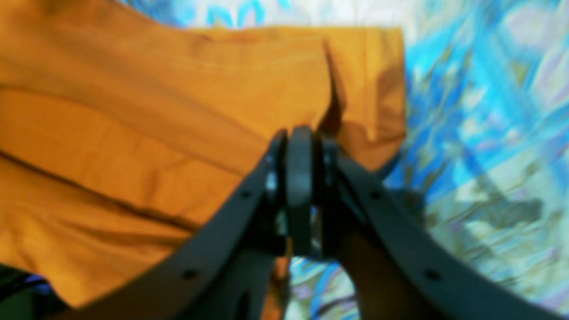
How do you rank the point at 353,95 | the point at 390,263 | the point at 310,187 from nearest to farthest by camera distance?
the point at 390,263
the point at 310,187
the point at 353,95

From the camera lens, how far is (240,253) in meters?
0.068

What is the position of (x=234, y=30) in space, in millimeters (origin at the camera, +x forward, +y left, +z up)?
(177, 28, 74)

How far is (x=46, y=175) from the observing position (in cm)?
18.4

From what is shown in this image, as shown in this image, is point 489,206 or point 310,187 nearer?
point 310,187

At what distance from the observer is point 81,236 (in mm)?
174

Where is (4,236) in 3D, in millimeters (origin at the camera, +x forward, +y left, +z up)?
(179, 156, -43)

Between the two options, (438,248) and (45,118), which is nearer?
(438,248)

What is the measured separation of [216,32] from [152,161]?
80 mm

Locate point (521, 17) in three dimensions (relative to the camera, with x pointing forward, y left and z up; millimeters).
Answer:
(168, -138, 83)

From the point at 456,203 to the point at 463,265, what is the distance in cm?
14.0

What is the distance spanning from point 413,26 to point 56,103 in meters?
0.206

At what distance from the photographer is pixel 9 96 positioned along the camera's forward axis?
180 millimetres

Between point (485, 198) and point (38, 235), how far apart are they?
0.260 m

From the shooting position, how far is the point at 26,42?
0.561ft

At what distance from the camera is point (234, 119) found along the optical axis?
0.546 feet

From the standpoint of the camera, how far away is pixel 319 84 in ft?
0.518

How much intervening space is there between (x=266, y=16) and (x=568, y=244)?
0.230m

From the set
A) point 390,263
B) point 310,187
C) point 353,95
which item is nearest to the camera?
point 390,263

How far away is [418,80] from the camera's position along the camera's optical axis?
0.577 ft

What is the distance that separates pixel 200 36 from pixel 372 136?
0.359ft

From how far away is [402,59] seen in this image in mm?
170
